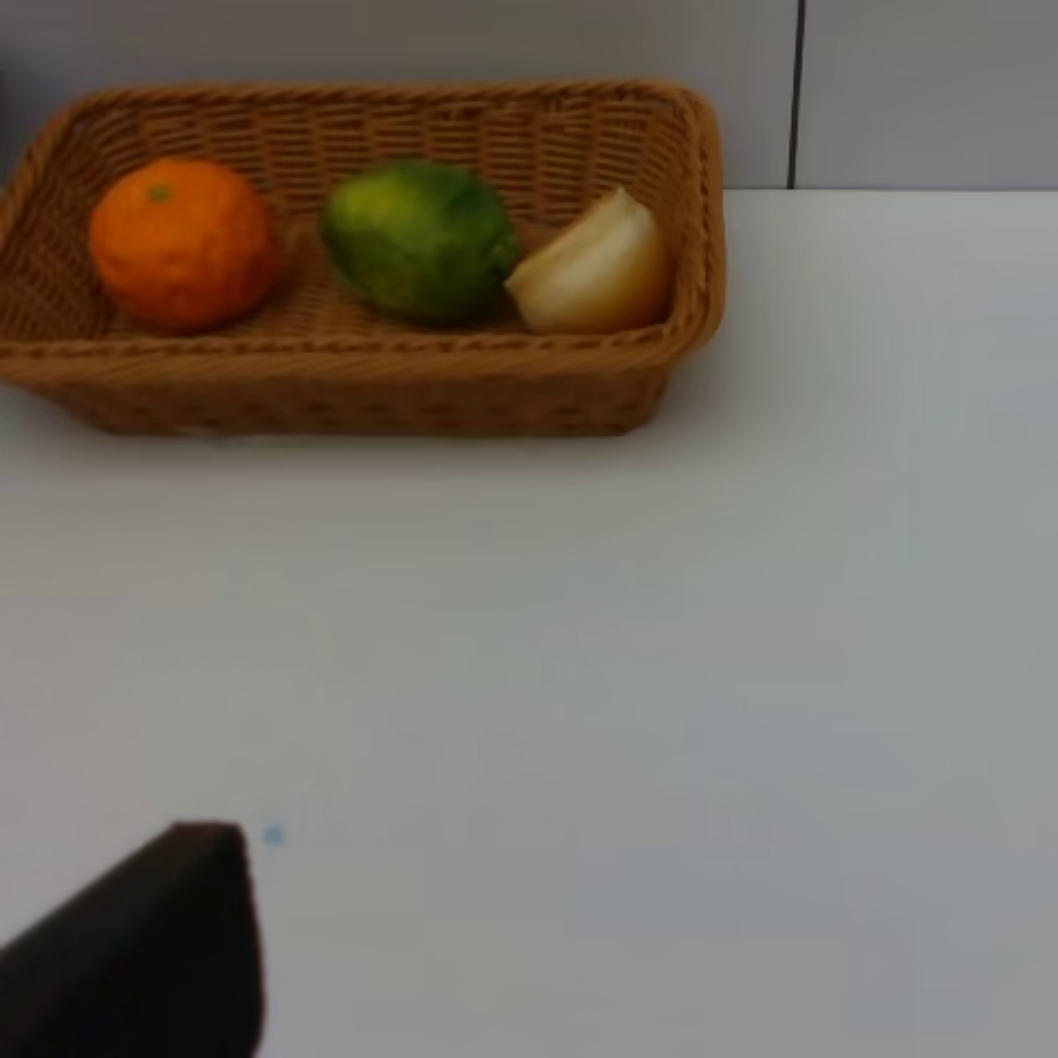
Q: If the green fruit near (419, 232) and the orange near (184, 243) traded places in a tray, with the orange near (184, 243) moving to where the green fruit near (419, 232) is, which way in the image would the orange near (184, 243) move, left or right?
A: right
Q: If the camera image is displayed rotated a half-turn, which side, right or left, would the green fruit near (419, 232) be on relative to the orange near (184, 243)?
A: left
